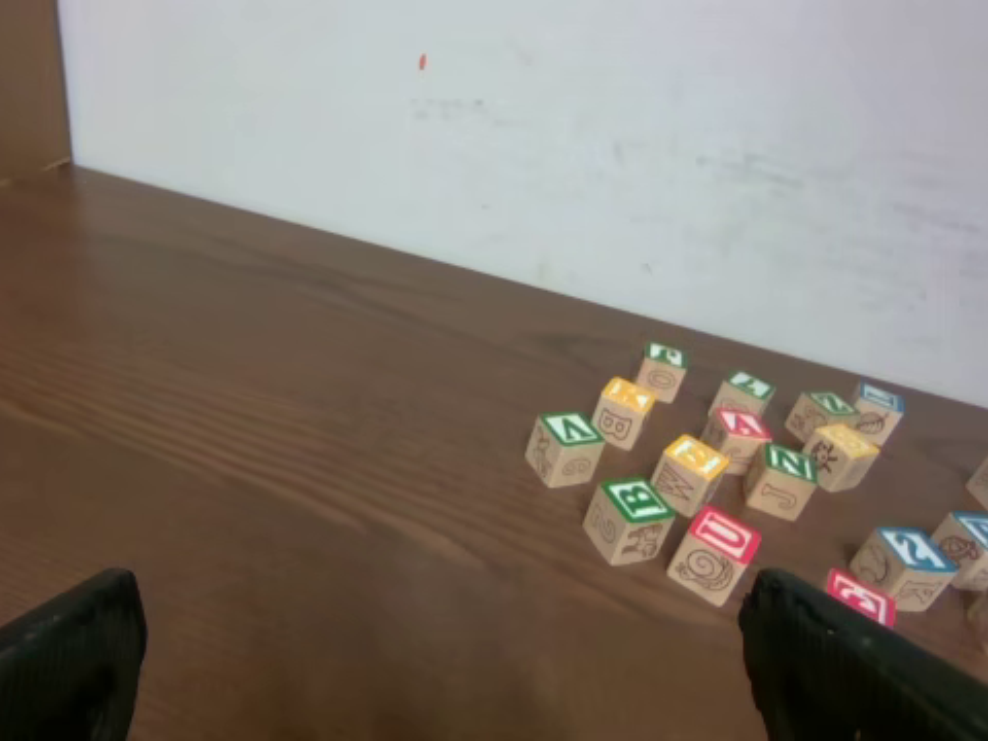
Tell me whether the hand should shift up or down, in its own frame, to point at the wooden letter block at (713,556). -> Move down.
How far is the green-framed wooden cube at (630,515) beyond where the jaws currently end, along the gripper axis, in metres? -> Roughly 0.19 m.
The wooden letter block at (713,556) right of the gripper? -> yep
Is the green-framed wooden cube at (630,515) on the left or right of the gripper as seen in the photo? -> Right, judging by the image.
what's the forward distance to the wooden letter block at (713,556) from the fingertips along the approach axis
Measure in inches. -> Roughly 7 in.
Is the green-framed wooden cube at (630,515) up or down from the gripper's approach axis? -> It's down.
